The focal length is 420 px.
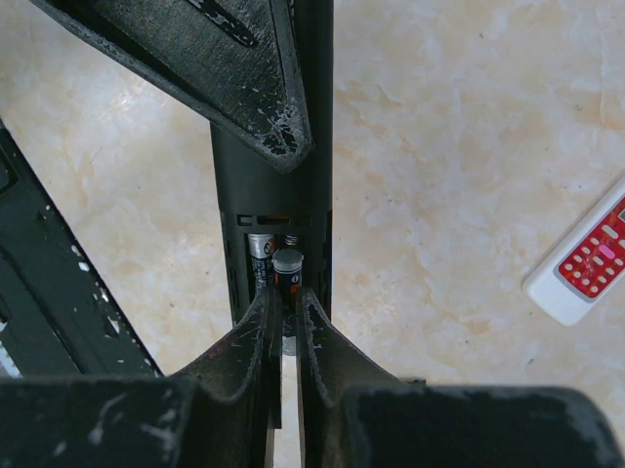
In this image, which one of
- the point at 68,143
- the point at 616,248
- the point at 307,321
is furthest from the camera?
the point at 68,143

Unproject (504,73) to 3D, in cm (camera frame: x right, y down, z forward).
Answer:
(16.0, -13.4, 35.6)

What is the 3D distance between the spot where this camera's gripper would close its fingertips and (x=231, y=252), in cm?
2.6

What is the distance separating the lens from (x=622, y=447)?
387 millimetres

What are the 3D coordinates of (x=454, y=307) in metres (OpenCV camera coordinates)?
(0.127, 0.066, 0.379)

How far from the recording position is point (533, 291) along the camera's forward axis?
0.361m

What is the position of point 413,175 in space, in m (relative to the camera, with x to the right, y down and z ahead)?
(0.087, -0.050, 0.368)

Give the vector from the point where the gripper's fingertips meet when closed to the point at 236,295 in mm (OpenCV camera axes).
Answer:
(-20, 2, 11)

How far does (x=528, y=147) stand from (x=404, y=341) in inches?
7.85

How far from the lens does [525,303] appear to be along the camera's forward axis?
377 mm

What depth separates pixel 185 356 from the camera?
15.49 inches

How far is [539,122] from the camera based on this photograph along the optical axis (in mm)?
359

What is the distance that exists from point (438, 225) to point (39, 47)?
0.388 metres

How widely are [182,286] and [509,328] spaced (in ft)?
0.978

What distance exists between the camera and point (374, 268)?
0.378 metres

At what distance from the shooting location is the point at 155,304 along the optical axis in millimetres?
389

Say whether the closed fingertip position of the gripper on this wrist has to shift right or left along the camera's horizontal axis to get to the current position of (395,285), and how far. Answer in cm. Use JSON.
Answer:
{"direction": "right", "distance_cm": 8.3}

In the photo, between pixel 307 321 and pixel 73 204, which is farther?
pixel 73 204

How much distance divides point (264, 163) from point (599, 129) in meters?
0.347

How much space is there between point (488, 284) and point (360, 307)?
0.114 m

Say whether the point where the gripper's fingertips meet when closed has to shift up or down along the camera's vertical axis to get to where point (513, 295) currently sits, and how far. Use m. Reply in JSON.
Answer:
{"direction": "down", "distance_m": 0.033}

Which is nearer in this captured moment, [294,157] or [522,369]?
[294,157]

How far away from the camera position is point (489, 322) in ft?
1.246

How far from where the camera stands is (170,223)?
1.246 feet

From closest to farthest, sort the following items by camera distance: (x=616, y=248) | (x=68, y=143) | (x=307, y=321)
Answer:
(x=307, y=321)
(x=616, y=248)
(x=68, y=143)

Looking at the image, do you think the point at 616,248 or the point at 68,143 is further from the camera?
the point at 68,143

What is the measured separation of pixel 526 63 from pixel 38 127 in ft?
1.410
